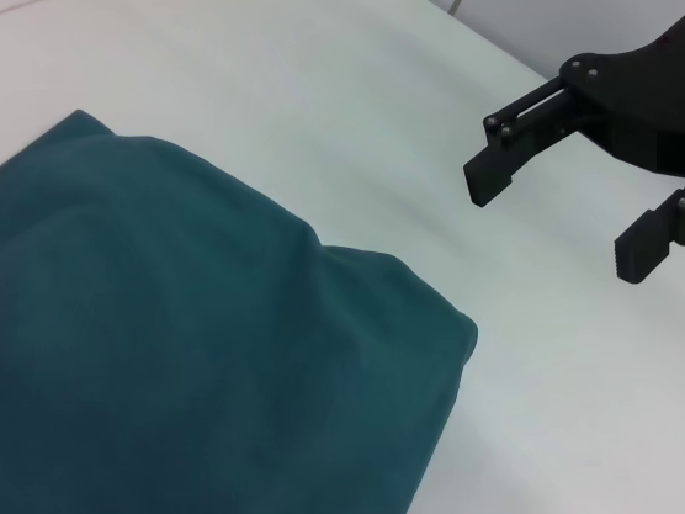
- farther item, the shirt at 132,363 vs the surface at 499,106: The surface at 499,106.
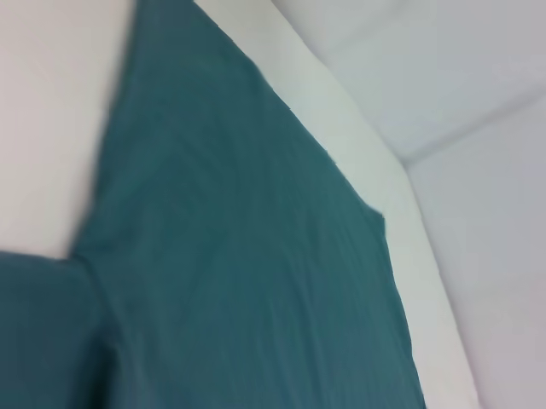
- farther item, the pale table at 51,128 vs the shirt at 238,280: The shirt.
